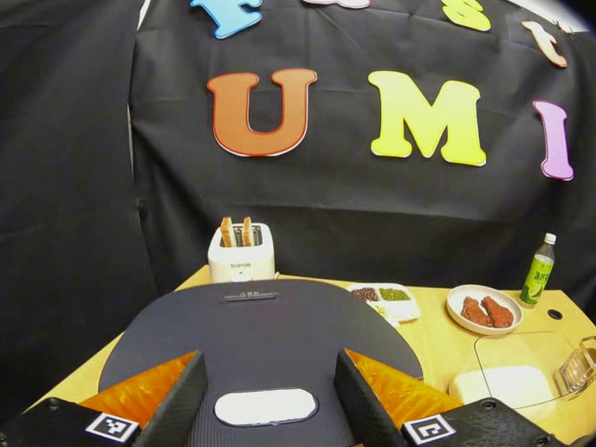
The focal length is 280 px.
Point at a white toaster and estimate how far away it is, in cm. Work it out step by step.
Position in the image: (241, 255)
Endpoints: (208, 255), (273, 250)
Span in pixels = √((273 − 208)² + (255 − 250)²) = 65 px
Actual span ≈ 11.5 cm
Depth = focal length × actual span ÷ span in pixels = 280 × 11.5 ÷ 65 = 49.5 cm
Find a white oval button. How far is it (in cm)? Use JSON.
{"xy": [265, 407], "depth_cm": 12.0}
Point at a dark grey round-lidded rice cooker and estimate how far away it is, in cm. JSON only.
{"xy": [258, 346], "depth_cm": 17.8}
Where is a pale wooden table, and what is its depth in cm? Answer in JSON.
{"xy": [449, 354], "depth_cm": 38.3}
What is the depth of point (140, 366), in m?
0.150
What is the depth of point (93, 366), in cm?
32.6
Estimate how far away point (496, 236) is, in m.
0.661
